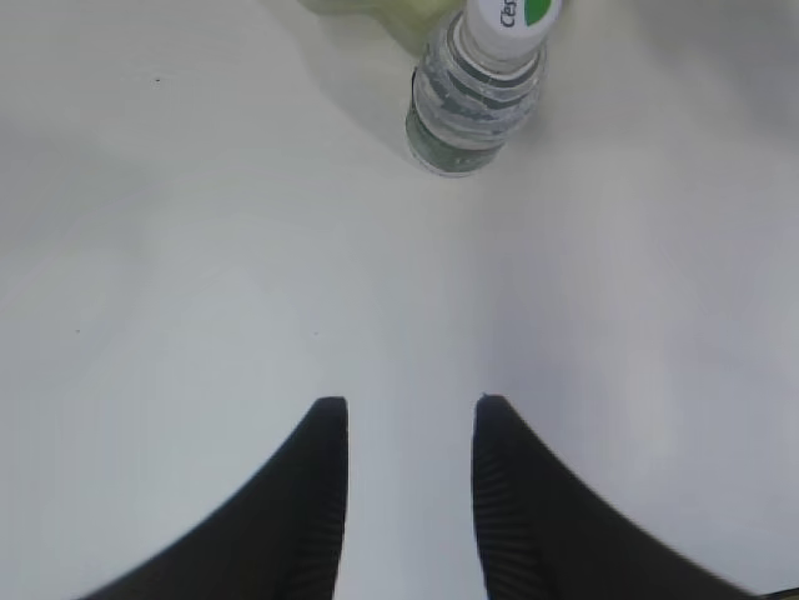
Would you say the bottle at [475, 113] is left or right of the gripper?
Answer:
right
Does the TCP fall short of the bottle at [475, 113] after 18 inches along its heading? Yes or no?
Answer:
no
